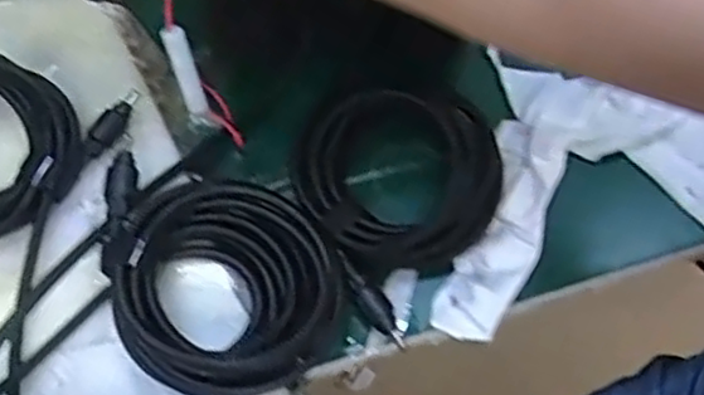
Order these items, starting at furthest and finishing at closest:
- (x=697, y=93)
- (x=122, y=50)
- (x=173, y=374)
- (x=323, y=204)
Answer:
(x=122, y=50) > (x=323, y=204) > (x=173, y=374) > (x=697, y=93)

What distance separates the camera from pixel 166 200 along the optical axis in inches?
18.12

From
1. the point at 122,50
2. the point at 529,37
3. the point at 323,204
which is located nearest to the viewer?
the point at 529,37

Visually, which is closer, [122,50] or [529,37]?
[529,37]

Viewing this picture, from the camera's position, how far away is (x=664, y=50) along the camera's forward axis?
0.331 m

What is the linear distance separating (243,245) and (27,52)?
0.202 m

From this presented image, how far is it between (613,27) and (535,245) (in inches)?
6.66

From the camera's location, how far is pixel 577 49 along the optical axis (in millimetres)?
358

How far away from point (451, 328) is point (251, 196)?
137 millimetres

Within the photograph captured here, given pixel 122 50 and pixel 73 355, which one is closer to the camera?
pixel 73 355

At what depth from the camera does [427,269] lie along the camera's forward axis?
0.475 metres

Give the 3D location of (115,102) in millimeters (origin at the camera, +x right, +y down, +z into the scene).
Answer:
(-145, -58, 505)

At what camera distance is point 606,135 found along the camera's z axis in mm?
495

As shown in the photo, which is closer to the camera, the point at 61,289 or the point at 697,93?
the point at 697,93

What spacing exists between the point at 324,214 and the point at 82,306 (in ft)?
0.468

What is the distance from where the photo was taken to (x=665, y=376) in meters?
0.574

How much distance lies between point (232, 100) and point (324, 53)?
0.209 ft

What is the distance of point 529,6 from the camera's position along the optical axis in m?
0.362

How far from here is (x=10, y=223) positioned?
18.17 inches

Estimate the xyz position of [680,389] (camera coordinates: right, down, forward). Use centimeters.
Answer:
(22.7, 13.3, 55.5)

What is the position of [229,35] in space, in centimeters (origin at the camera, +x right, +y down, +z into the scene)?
(-7.2, -9.5, 48.3)

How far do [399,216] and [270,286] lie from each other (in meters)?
0.090

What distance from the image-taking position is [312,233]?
1.501ft
